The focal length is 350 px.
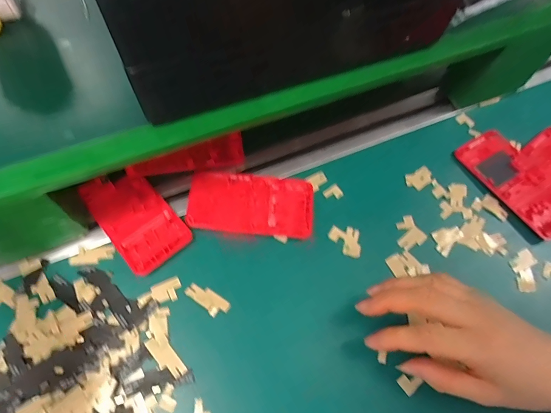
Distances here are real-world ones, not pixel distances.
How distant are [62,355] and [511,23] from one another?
485 millimetres

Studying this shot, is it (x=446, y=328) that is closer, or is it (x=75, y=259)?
(x=446, y=328)

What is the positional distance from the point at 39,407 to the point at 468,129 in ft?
1.621

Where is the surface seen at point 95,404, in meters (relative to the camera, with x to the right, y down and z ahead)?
(-0.142, 0.156, 0.267)

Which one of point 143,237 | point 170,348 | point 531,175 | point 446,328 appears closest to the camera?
point 446,328

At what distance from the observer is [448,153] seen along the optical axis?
399mm

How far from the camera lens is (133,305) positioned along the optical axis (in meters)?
0.304

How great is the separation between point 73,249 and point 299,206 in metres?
0.222

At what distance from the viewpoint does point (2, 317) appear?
0.291 metres

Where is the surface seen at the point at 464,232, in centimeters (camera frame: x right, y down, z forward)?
(18.3, 2.5, 35.7)

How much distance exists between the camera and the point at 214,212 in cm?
34.3

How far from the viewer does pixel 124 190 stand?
343 mm

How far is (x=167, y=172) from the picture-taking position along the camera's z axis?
0.351 meters

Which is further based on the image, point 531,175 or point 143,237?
point 531,175

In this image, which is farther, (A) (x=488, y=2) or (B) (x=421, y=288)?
(A) (x=488, y=2)

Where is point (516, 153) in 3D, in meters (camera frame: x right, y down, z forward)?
(0.252, -0.055, 0.389)

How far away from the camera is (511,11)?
34.7 centimetres

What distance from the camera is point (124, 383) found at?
278 mm

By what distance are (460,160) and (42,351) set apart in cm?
44.2

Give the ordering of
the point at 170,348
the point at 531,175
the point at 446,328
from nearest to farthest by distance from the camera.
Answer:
the point at 446,328
the point at 170,348
the point at 531,175

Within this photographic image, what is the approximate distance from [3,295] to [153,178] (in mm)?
171

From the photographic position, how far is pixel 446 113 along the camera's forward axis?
0.422 metres

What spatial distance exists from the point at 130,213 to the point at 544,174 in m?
0.420
